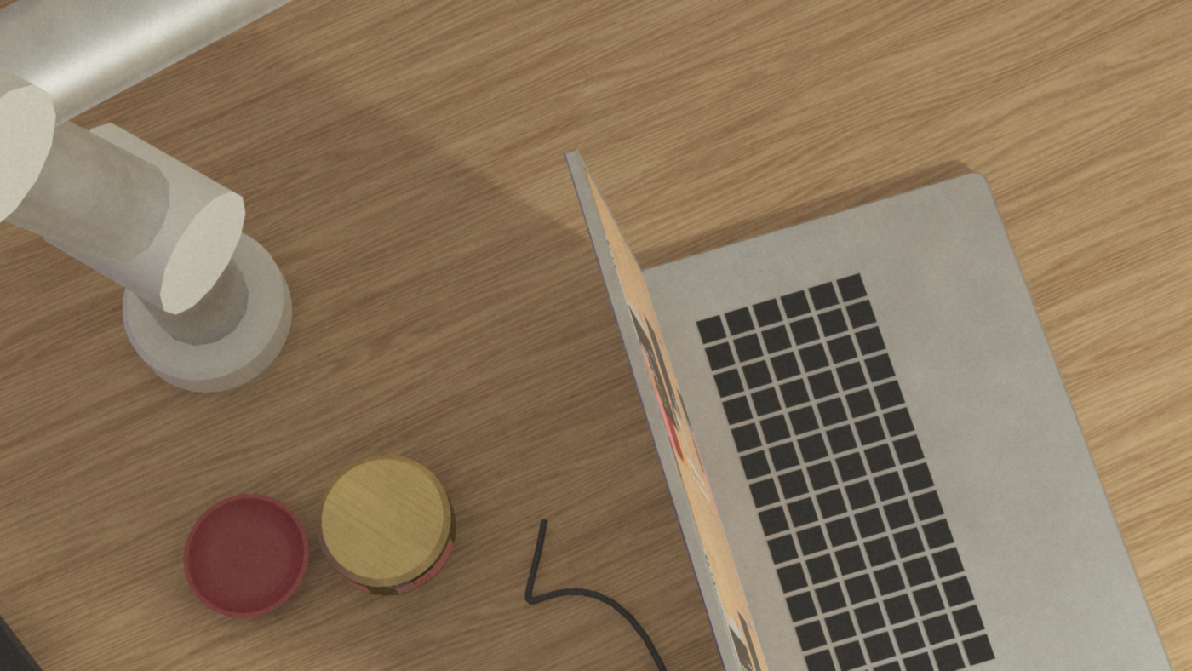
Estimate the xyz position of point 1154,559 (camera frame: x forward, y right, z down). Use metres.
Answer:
(1.394, 0.347, 0.139)

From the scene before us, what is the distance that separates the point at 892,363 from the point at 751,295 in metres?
0.10

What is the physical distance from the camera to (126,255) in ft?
4.17

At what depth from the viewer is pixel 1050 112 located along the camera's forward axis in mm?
1495

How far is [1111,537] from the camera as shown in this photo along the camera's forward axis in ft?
4.55

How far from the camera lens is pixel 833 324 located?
1.45 metres

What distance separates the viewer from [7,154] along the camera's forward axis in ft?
3.47

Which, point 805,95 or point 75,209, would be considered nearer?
point 75,209

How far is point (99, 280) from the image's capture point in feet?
4.94

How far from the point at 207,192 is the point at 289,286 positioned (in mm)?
210

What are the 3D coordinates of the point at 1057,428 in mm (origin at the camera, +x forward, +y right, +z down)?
(1413, 291, 59)

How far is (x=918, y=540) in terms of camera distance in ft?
4.58

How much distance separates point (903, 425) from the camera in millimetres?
1420

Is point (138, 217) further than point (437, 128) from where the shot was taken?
No

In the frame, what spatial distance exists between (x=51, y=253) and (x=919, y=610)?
0.62 metres

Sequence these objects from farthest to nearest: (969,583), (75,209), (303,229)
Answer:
(303,229) > (969,583) > (75,209)

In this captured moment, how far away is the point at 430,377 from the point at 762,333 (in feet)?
0.72
